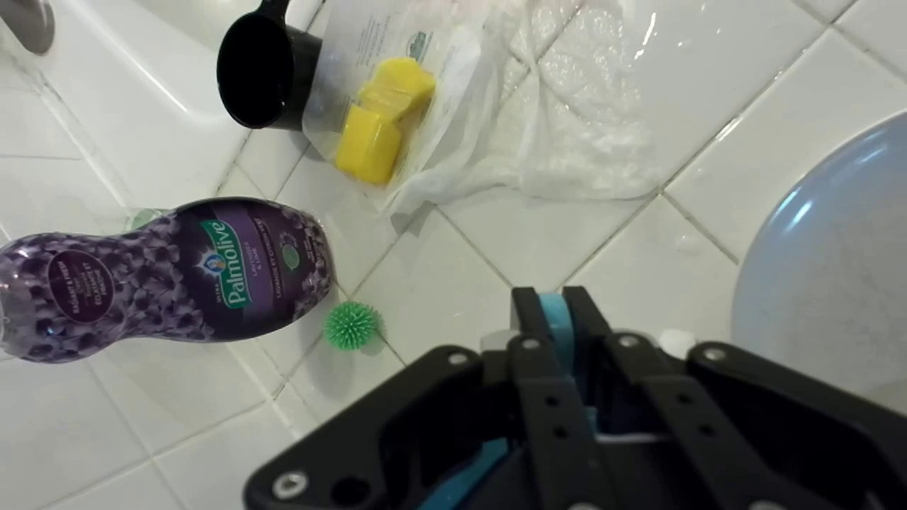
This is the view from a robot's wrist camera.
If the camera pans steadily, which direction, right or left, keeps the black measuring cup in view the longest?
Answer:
Left.
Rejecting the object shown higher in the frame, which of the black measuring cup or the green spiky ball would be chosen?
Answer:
The green spiky ball.
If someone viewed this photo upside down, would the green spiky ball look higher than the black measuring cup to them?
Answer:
Yes.
